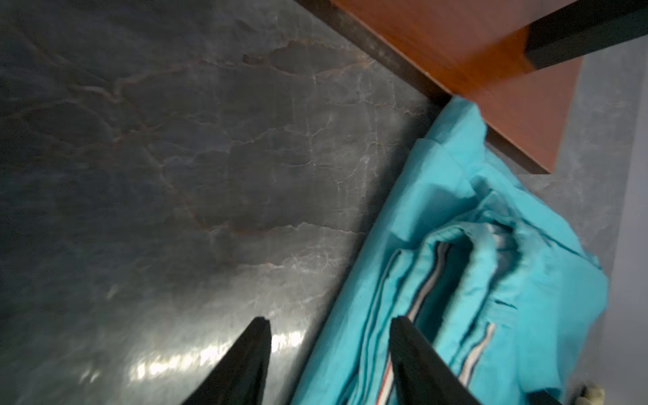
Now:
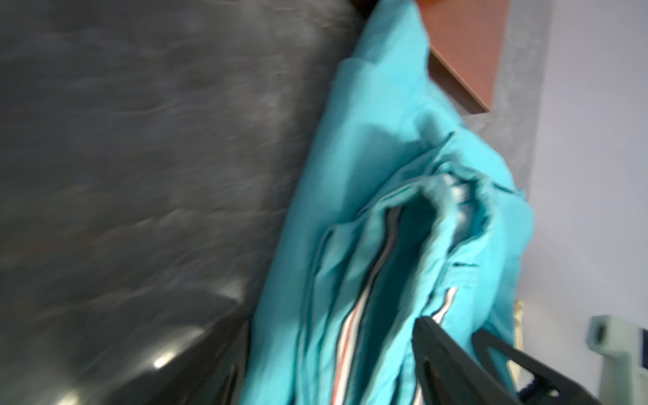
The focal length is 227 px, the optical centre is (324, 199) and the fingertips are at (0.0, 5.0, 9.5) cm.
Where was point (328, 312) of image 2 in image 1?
[389, 310]
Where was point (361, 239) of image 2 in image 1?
[416, 262]
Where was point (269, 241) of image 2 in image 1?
[350, 253]
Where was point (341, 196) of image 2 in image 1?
[408, 230]
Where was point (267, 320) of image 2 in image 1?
[346, 304]
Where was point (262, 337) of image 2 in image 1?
[341, 315]
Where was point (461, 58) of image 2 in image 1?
[521, 131]
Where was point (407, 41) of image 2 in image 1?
[468, 129]
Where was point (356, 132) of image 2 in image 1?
[423, 189]
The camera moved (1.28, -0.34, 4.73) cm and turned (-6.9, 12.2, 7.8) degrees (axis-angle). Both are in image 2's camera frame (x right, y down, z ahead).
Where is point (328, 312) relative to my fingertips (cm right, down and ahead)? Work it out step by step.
Same point in image 1: (389, 310)
Lens distortion: small
Without the rotation = (389, 310) rotated by (6.9, -12.2, -7.8) degrees = (349, 268)
Disparity in y = 268 - 312 = -44 px
Pixels from centre = 268 - 199 = 69 px
Depth = (focal length * move down - pixels from centre * move ahead) / disparity = (227 * (-0.34) - 69 * 4.73) / (-44) = (-77.18 - 326.37) / (-44) = -403.55 / (-44) = 9.2 cm
Right of the camera: about 0.2 cm
Down from the camera: about 4.2 cm
Offset = (right, down, depth) - fingertips = (0.2, 4.2, 9.2) - (0.0, 5.0, 9.5) = (0.2, -0.8, -0.3) cm
Between the fingers? yes
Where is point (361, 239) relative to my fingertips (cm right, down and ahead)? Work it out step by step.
Same point in image 1: (416, 262)
Lens distortion: small, but non-square pixels can throw off triangulation
Depth: about 9.4 cm
Right of the camera = (x - centre x) * depth / focal length = (361 - 324) * 9.4 / 227 = 1.5 cm
Down from the camera = (y - centre y) * depth / focal length = (239 - 199) * 9.4 / 227 = 1.7 cm
Offset = (right, down, depth) - fingertips = (1.5, 1.7, 9.4) - (0.0, 5.0, 9.5) = (1.5, -3.3, -0.1) cm
Between the fingers? no
